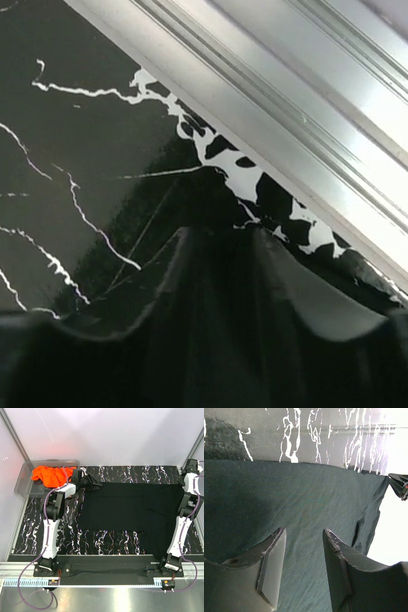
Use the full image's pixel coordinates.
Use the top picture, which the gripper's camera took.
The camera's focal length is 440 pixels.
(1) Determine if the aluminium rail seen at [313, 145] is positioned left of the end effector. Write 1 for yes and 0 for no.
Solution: 0
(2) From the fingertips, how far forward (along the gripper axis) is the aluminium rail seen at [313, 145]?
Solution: 3.0 cm
